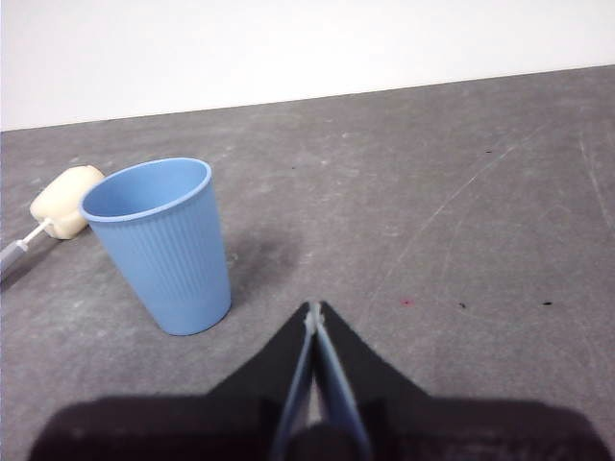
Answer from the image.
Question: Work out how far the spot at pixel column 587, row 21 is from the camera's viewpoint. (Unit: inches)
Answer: 25.0

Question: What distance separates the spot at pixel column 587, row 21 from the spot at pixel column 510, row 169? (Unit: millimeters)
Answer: 378

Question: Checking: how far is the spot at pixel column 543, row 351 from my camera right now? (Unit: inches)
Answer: 9.9

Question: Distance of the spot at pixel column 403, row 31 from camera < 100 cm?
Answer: yes

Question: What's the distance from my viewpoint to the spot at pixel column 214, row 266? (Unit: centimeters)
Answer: 28.6

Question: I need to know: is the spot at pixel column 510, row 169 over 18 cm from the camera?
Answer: yes

